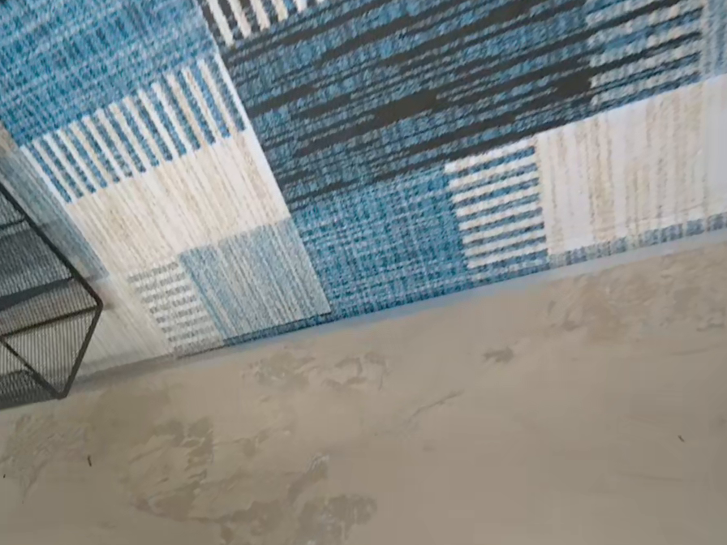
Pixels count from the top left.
1. Tell me: the surface at <450, 207> or the surface at <709, 325>, which is nearer the camera? Answer in a sentence.
The surface at <709, 325> is the nearer one.
2. Tell me: the surface at <212, 308> or the surface at <414, 448>, which is nearer the camera? Answer in a sentence.
The surface at <414, 448> is the nearer one.
3. Give me the depth of the surface at <255, 110>. [m] Roughly is fine. Tell me briefly.
Roughly 0.46 meters.
4. Say the depth of the surface at <359, 128>. [m] Roughly is fine. Tell me briefly.
Approximately 0.47 meters.
5. Could you work out the distance between the surface at <212, 308> and the surface at <450, 207>? [m] Roughly is fine. Tell me briefly.
0.26 meters or so.
6. How far does the surface at <26, 481> lie from the point of view of this shot? [m] Roughly is fine. Answer in a sentence.
The camera is 0.52 meters from the surface at <26, 481>.
